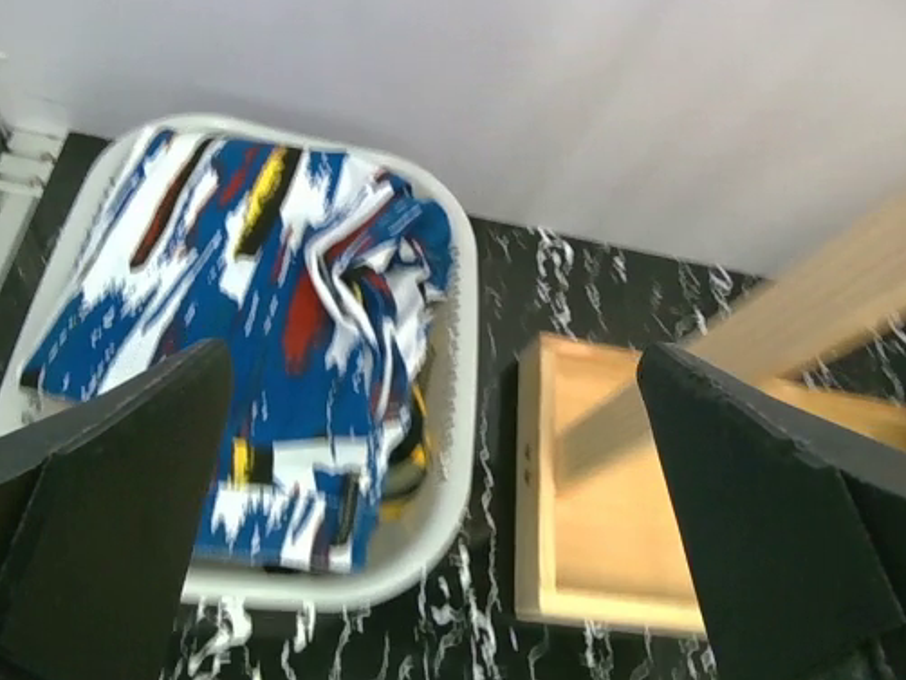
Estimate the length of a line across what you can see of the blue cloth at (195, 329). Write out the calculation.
Actual size ≈ 22.5 cm
Edge pixels: (68, 289), (410, 398)
Size in the image = sqrt((410 - 68)^2 + (398 - 289)^2) = 359 px
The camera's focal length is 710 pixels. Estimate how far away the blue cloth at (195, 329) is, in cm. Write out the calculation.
Distance from the camera = focal length * actual size / size in the image = 710 * 22.5 / 359 = 44.5 cm
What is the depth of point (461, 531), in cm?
59.7
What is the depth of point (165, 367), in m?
0.12
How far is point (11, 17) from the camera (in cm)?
56.4
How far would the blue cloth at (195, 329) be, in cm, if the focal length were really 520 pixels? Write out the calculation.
Distance from the camera = focal length * actual size / size in the image = 520 * 22.5 / 359 = 32.6 cm
